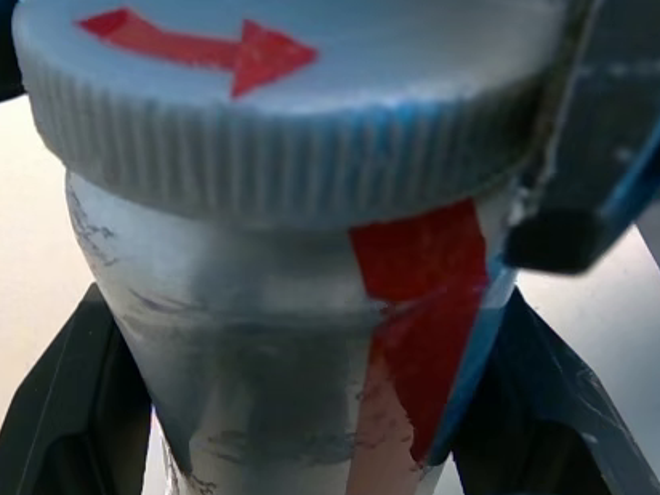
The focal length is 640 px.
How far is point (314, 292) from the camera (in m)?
0.061
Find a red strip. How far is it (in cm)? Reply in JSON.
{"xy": [425, 261], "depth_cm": 6.0}
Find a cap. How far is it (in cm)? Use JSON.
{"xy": [293, 53], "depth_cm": 5.4}
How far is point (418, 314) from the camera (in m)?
0.064
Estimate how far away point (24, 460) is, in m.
0.076
